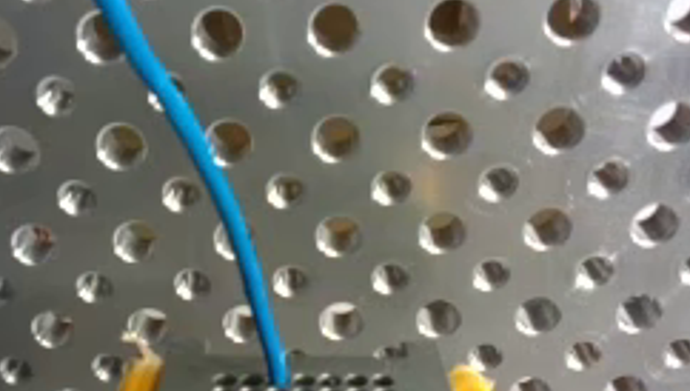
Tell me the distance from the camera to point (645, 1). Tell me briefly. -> Somewhere near 6.0in.
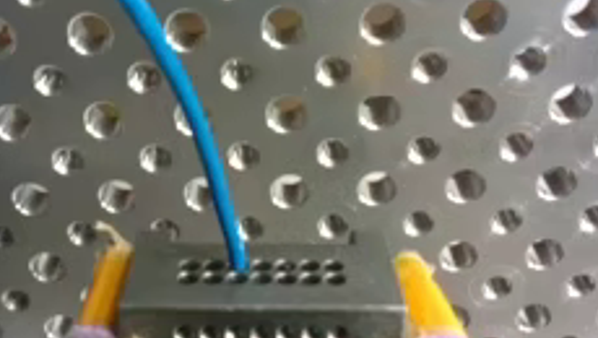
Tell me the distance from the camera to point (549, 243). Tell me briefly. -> Somewhere near 7.6in.
